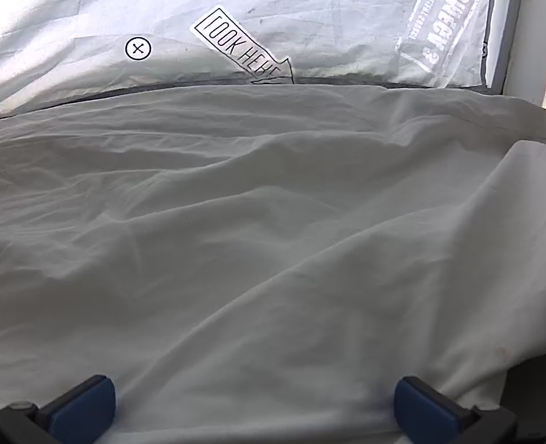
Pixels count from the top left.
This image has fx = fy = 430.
[request] How much distance separates the camera from the point at column 69, row 147, in cm? Number only.
[reply] 26.8
[request] what depth is the flat remainder located at column 226, row 233 at
I need it in cm. Number only.
[reply] 20.9
[request] Am I right that the point at column 83, row 285 is closer to the camera than the point at column 3, row 219, or not? Write 1 for yes and 0 for no.
[reply] 1
[request] Now find how far the point at column 69, row 147 is from the flat remainder located at column 226, row 233. I need it in cm. Number only.
[reply] 14.1
[request] How far from the camera would you say the point at column 261, row 368 is, in cm? Number only.
[reply] 14.1
[request] Of the two, the point at column 363, row 336 and the point at column 159, row 173, which one is farther back?
[reply] point at column 159, row 173
[request] How far apart are the point at column 363, row 336 and the point at column 316, row 161 in real space, point to point, in cm? Number only.
[reply] 13.6
